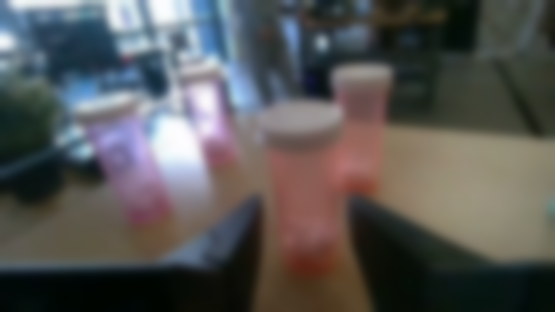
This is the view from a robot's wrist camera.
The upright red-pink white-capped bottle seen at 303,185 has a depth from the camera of 0.086 metres.
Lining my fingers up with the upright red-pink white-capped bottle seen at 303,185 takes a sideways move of 0.005 metres to the left.
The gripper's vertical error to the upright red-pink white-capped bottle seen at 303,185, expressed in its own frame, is 0.017 metres up.
